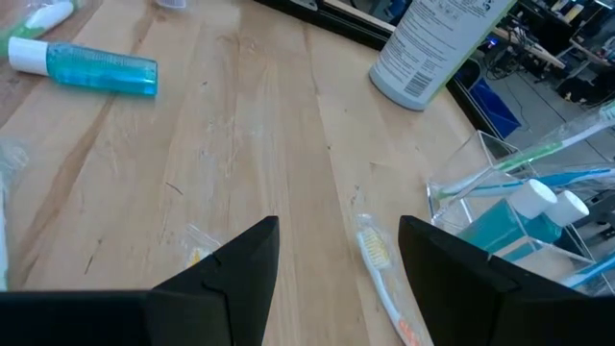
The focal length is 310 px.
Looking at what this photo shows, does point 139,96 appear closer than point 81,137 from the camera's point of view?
No

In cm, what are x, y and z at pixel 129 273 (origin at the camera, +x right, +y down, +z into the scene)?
(-9.6, 5.3, 16.5)

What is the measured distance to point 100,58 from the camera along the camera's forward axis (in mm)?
230

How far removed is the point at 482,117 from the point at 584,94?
560.3cm

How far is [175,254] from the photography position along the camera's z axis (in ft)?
0.60

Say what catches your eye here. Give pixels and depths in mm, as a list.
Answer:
- toothbrush [377,267]: 237 mm

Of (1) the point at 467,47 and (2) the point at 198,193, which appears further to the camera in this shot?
(1) the point at 467,47

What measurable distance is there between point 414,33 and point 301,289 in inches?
13.66

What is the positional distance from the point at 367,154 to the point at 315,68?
0.500 ft

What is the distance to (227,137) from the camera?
26.2 centimetres

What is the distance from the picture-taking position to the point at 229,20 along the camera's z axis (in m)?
0.40

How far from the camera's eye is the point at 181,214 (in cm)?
20.0

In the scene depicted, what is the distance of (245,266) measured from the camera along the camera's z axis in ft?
0.23

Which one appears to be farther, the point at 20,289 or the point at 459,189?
the point at 459,189

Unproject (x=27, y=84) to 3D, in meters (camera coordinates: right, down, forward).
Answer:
(-0.196, -0.063, 0.214)

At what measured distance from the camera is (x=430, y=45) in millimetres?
387

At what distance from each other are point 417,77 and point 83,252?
1.321 feet

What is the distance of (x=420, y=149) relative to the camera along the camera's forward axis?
0.39 meters
